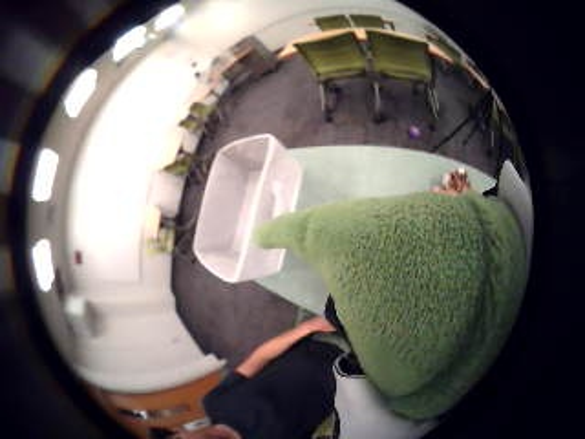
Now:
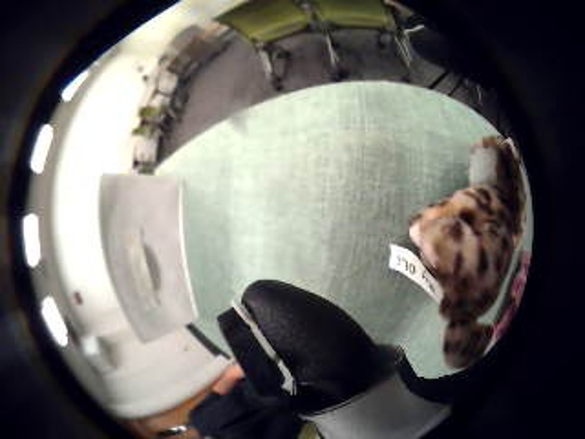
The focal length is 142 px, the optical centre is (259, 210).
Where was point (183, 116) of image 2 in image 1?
[231, 122]
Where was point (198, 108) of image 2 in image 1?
[248, 119]
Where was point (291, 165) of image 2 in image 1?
[379, 167]
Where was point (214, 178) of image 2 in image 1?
[335, 166]
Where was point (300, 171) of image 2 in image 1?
[382, 170]
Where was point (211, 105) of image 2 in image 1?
[262, 118]
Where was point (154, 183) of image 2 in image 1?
[288, 158]
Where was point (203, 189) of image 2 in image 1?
[324, 171]
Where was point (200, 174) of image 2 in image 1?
[321, 163]
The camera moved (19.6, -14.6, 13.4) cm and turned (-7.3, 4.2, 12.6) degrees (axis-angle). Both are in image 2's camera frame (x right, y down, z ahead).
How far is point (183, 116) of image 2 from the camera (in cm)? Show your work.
Match in image 1: (231, 122)
Lens distortion: too large to triangulate
Estimated depth ≈ 174.9 cm
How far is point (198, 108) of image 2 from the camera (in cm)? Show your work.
Match in image 1: (248, 119)
Lens distortion: too large to triangulate
Estimated depth ≈ 153.1 cm
